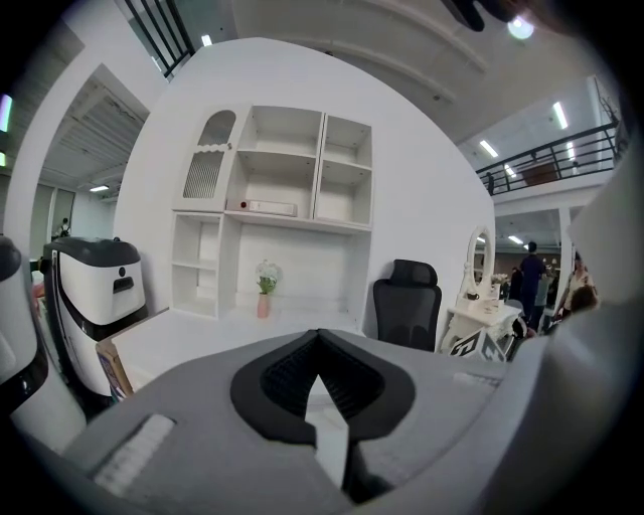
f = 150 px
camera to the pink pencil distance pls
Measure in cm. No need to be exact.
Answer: There isn't a pink pencil in this view.
